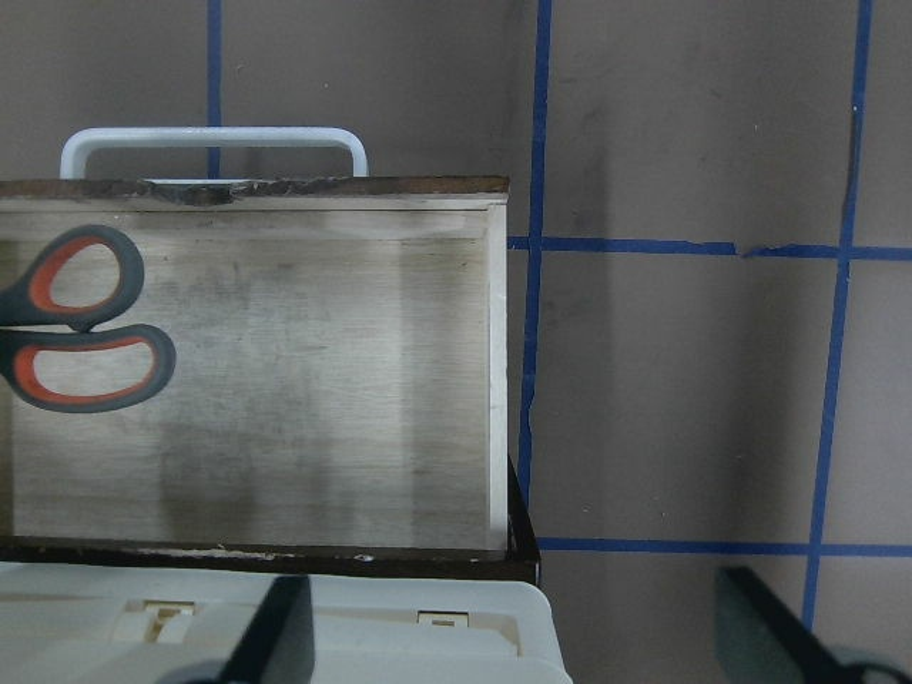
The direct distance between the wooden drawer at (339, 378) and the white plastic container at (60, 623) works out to 18.4 cm.
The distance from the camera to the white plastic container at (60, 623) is 28.0 cm.
